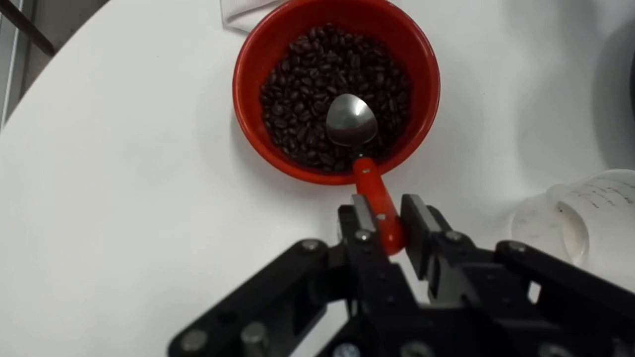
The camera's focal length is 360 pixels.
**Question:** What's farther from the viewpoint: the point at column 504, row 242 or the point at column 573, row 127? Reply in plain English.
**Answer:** Comparing the point at column 573, row 127 and the point at column 504, row 242, the more distant object is the point at column 573, row 127.

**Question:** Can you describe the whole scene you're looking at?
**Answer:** I'm looking down at a white table with a red bowl of dark brown beans near the top of the view. My black gripper reaches in from the bottom with a red-handled metal spoon over the bowl. A white container with markings lies to the right, and a bit of white cloth or paper shows beside the bowl.

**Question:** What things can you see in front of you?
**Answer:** I can see a bowl of dark beans, a spoon, a white container with markings on it, and part of a white cloth or napkin on a white table.

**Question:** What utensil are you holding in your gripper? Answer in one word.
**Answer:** Spoon

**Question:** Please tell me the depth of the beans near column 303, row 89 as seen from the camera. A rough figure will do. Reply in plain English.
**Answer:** Relative to the camera, the beans near column 303, row 89 sits at a depth of 302 millimeters.

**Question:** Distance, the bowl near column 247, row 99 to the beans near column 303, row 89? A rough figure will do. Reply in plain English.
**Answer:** The distance of the bowl near column 247, row 99 from the beans near column 303, row 89 is about 47 millimeters.

